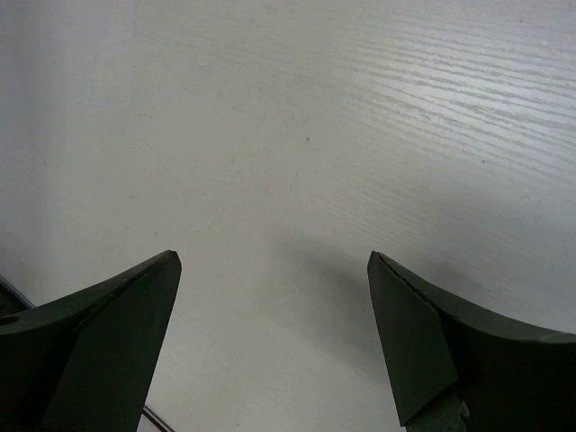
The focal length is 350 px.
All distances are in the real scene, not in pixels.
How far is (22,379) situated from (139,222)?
31.7 centimetres

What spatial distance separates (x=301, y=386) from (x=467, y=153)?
8.67 inches

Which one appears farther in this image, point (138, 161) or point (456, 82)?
point (138, 161)

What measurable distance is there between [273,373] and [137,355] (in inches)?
8.64

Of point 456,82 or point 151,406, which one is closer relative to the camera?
point 456,82

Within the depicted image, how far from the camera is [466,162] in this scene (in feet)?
0.700

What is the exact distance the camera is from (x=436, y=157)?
221 mm

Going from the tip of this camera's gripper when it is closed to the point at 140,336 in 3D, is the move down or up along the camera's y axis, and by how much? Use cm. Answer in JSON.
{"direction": "down", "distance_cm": 2.0}

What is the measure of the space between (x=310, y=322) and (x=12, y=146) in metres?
0.456

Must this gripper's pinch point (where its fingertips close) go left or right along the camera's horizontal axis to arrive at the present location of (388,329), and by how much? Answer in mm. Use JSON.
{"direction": "right", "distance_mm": 41}

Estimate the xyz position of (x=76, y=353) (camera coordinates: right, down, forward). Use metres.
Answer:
(-0.047, 0.029, 0.078)

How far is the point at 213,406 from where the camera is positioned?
0.347m

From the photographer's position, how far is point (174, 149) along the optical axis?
12.74 inches

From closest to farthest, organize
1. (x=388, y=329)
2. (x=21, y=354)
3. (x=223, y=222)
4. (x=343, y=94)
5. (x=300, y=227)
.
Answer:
(x=21, y=354)
(x=388, y=329)
(x=343, y=94)
(x=300, y=227)
(x=223, y=222)

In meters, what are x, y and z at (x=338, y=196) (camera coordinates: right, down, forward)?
(0.036, -0.018, 0.255)

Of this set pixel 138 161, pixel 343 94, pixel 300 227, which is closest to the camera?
pixel 343 94

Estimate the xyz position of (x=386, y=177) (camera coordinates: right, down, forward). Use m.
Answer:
(0.066, -0.029, 0.237)

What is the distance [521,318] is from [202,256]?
0.817 ft

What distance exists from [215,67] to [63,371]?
0.269 m

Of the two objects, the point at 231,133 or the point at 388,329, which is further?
the point at 231,133

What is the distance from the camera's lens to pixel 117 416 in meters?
0.097

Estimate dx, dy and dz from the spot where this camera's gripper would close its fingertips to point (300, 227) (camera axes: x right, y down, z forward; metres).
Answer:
(0.015, -0.012, 0.124)

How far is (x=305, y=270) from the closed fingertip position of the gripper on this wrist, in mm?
130

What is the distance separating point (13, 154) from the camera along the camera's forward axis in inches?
18.02

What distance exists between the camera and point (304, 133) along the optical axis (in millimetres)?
261

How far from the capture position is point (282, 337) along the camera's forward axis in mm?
296

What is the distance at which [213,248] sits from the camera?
1.042ft
